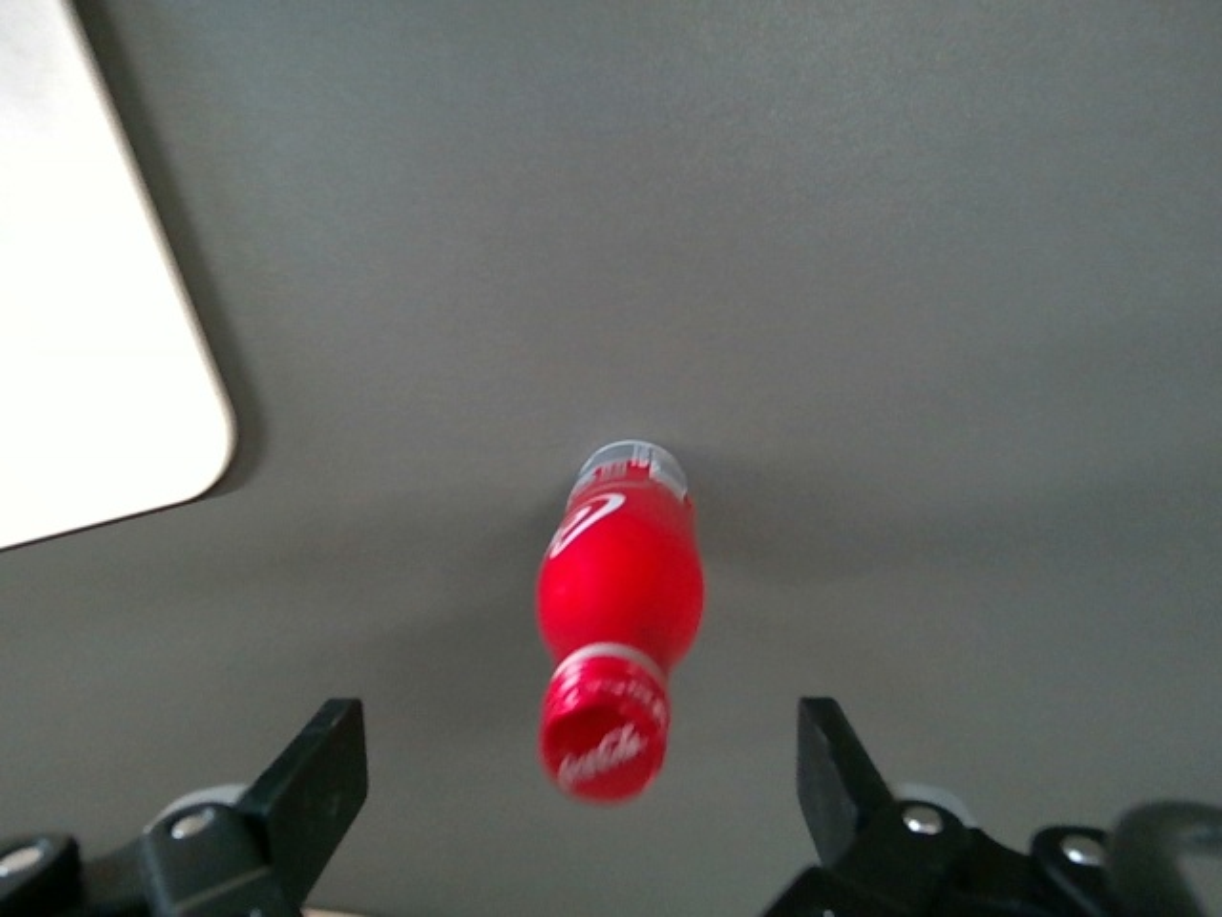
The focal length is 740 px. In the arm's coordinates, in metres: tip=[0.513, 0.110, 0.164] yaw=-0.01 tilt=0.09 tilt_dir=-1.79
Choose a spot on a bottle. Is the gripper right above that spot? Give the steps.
Bottle: at (621, 581)
Going straight down, the gripper lands at: (573, 712)
Gap right in the picture ≈ 0.010 m
Gap up in the picture ≈ 0.012 m
Picture right, in the arm's axes = (cos(yaw), sin(yaw)) = (cos(-0.01), sin(-0.01)) = (1.000, -0.010)
Picture up, in the arm's axes = (-sin(yaw), cos(yaw)) = (0.010, 1.000)
Move = gap right · picture right + gap up · picture up = 0.010 · (1.000, -0.010) + 0.012 · (0.010, 1.000) = (0.010, 0.012) m
Target = tip + move = (0.513, 0.110) + (0.010, 0.012) = (0.523, 0.122) m
Distance to move = √(0.010² + 0.012²) = 0.016 m
Lined up (within 0.02 m)? 0.016 < 0.02, so yes
